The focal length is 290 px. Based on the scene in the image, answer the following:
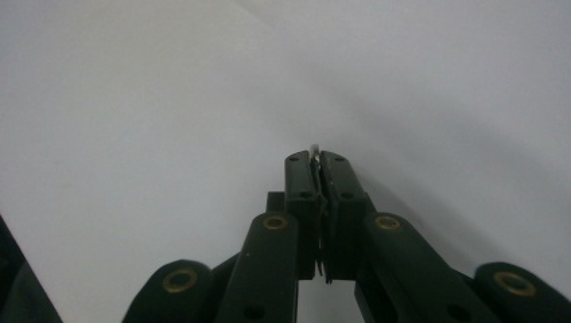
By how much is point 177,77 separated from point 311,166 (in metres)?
0.11

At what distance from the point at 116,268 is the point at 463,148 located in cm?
17.1

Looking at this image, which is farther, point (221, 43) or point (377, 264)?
point (221, 43)

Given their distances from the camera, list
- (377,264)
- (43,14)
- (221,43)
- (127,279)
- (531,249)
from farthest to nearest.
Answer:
(43,14) → (221,43) → (127,279) → (531,249) → (377,264)

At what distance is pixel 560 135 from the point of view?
12.7 centimetres

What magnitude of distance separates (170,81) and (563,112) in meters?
0.20

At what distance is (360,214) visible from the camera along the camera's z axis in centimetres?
7.7

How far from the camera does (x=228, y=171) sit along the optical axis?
145 mm

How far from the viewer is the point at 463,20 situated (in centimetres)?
15.1

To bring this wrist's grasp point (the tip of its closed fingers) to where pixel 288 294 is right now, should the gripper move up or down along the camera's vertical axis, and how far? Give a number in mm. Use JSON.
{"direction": "down", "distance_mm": 17}

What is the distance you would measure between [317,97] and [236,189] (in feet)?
0.20

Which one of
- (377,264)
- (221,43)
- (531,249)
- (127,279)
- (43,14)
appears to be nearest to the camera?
(377,264)

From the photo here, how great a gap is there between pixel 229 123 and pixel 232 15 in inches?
2.78

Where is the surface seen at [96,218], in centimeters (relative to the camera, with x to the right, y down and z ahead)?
(-9.6, 2.9, 14.8)

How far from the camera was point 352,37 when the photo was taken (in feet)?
0.52

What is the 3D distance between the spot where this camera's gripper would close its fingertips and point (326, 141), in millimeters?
35

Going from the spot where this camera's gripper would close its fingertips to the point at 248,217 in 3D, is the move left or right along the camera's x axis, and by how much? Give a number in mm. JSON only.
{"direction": "left", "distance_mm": 26}

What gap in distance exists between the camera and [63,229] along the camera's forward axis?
149 mm

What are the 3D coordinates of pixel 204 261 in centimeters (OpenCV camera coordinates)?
(-3.7, 4.6, 13.3)

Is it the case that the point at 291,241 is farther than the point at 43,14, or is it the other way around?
the point at 43,14

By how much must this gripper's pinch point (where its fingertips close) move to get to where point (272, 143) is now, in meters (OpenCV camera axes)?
(-0.015, -0.016, 0.033)

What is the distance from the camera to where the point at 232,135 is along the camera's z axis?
150 mm

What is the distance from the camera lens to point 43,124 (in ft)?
0.56

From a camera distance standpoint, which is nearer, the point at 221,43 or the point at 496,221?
the point at 496,221

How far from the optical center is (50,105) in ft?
0.57

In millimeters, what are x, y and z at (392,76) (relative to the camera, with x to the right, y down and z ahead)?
(54, -43, 147)

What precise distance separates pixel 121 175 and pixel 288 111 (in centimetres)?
9.4
